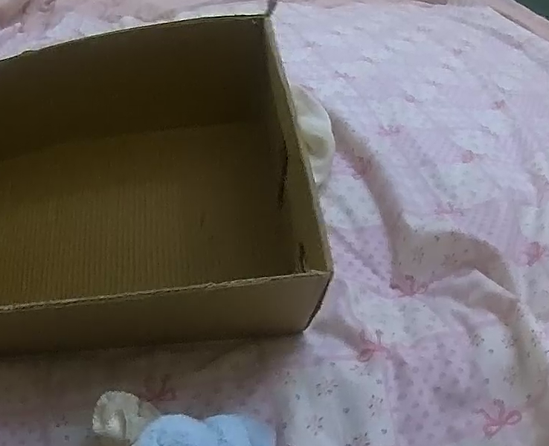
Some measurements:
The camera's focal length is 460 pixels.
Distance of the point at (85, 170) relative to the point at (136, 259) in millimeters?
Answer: 94
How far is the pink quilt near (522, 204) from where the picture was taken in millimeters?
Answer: 361
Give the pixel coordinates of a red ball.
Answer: red ball not found
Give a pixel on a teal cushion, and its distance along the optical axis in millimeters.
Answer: not in the image
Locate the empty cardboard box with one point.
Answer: (76, 322)
